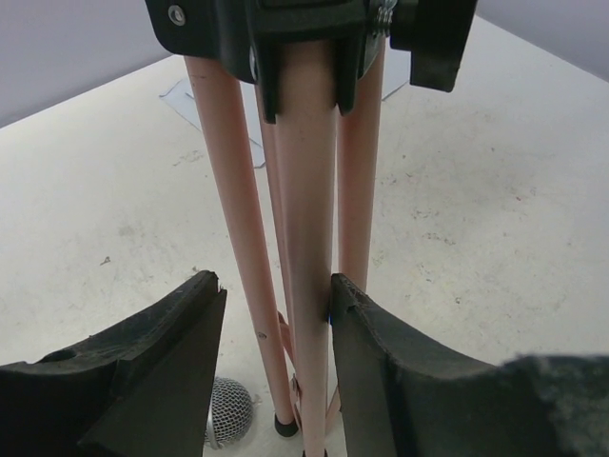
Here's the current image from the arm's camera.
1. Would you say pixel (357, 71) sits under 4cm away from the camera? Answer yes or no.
no
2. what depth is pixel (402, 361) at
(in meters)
0.070m
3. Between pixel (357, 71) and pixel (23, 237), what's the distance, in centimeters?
46.1cm
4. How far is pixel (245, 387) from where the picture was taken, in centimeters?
34.0cm
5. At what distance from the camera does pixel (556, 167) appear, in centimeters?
47.9cm
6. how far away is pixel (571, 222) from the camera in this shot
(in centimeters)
43.5cm
